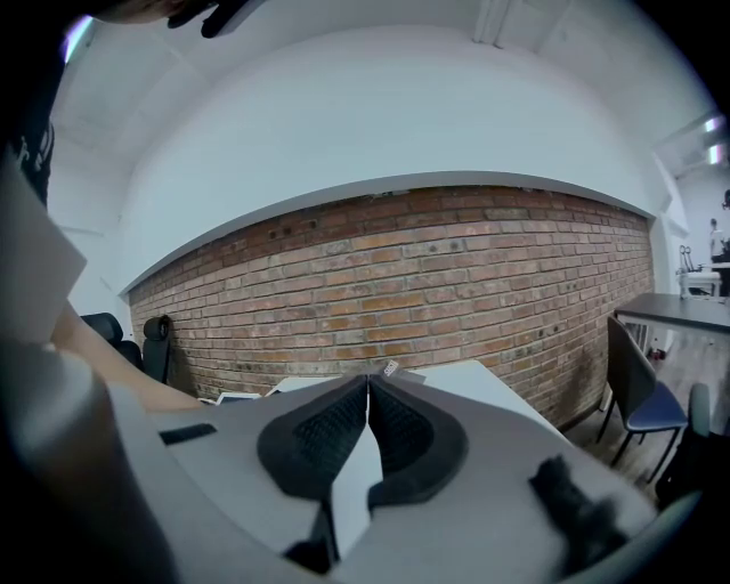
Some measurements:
camera to point (238, 222) distance pls
Give it in cm. -> 59.9 centimeters.
Is point (408, 392) or is point (292, 345) the farther one from the camera? -> Point (292, 345).
I'd like the distance from the camera to point (446, 302). Give it in cm. -> 60.9 centimeters.
Distance of point (340, 140) from the lens, in cm? -> 50.4 centimeters.
Say the depth of point (411, 222). Give it in cm. -> 61.9 centimeters.
Find the depth of point (510, 276). Give it in cm. -> 57.7 centimeters.
